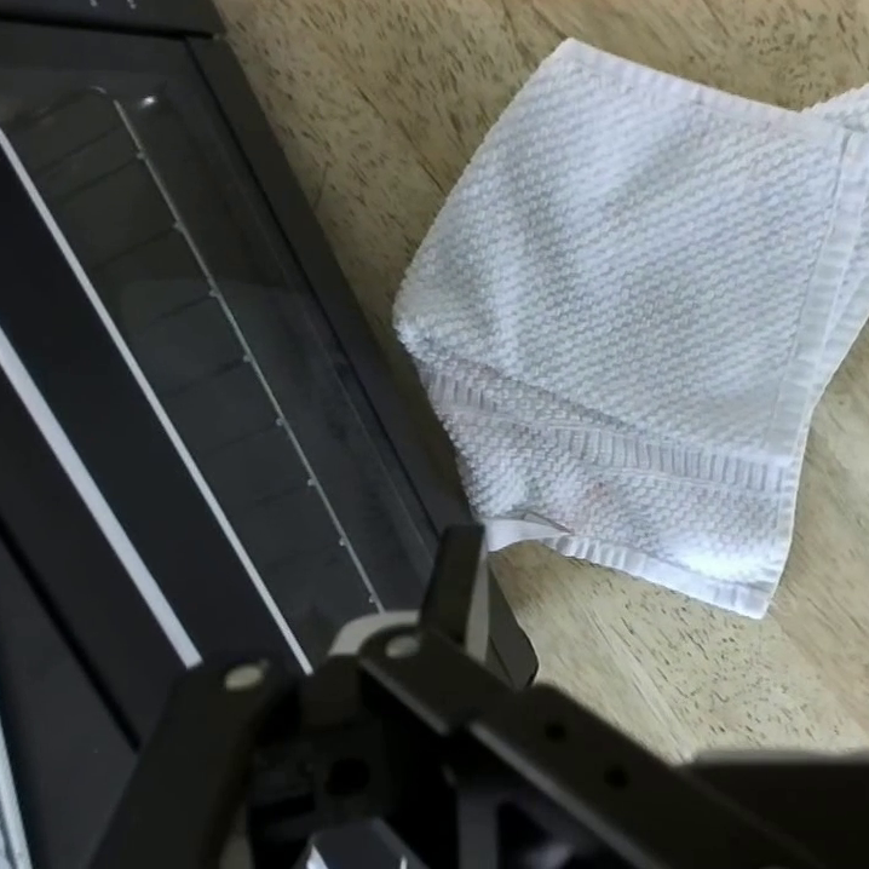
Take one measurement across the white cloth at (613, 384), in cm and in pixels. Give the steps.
Physical size ≈ 19.5 cm
Edges: (541, 540), (746, 99)
Apparent size = sqrt((746 - 541)^2 + (540 - 99)^2) = 486 px
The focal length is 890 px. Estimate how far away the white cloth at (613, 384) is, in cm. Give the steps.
Distance = focal length * physical size / apparent size = 890 * 19.5 / 486 = 35.7 cm
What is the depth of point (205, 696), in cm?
10.4
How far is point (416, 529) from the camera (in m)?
0.345
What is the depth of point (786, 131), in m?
0.325
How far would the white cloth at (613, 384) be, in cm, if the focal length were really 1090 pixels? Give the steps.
Distance = focal length * physical size / apparent size = 1090 * 19.5 / 486 = 43.7 cm
